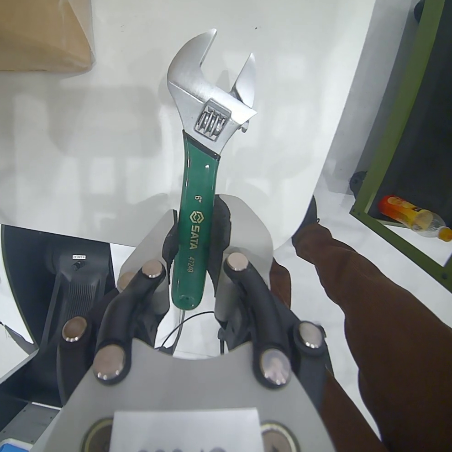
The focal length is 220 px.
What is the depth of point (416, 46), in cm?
45.4
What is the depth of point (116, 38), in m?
0.119
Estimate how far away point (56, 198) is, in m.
0.164
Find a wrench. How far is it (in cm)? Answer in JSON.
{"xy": [210, 112], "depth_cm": 10.3}
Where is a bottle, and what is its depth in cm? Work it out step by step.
Position in the image: (425, 223)
Opposite edges: (411, 230), (421, 208)
Apparent size = √((421 - 411)² + (230 - 208)²) = 24 px
True size ≈ 6.2 cm
Distance from the camera = focal length · true size / apparent size = 220 · 6.2 / 24 = 56.8 cm
